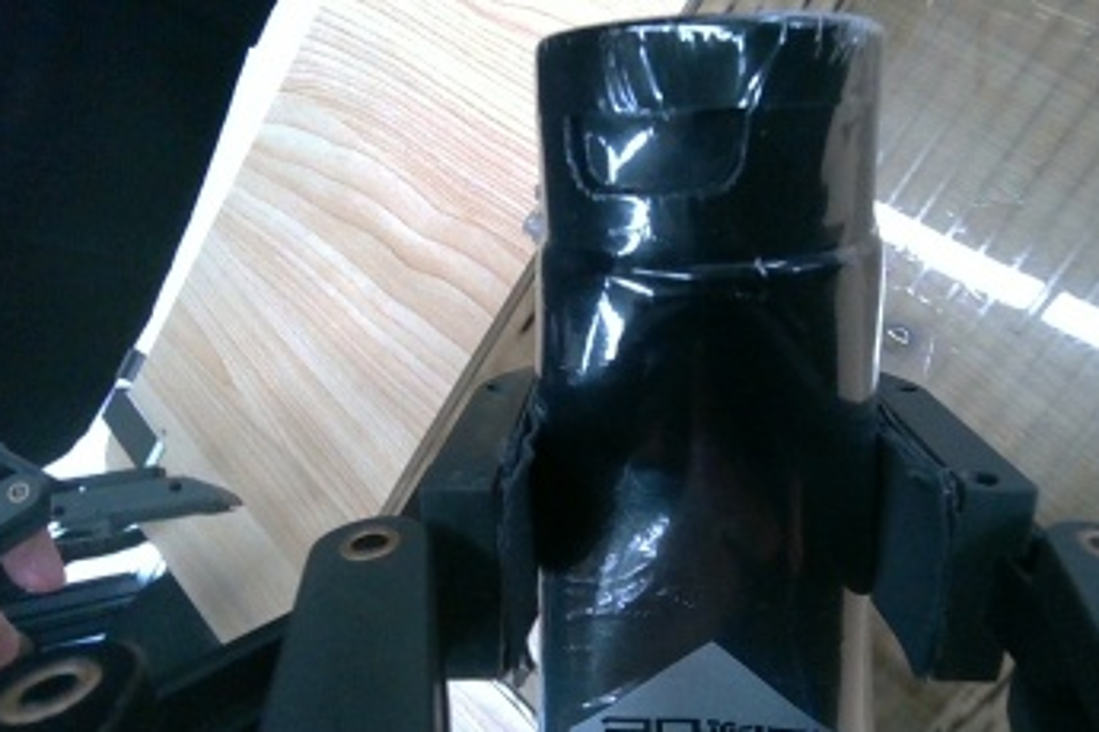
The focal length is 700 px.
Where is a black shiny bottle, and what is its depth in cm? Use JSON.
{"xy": [708, 284], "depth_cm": 7.2}
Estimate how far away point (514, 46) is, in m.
0.276
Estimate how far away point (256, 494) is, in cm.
32.9
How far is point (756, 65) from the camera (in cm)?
6.7
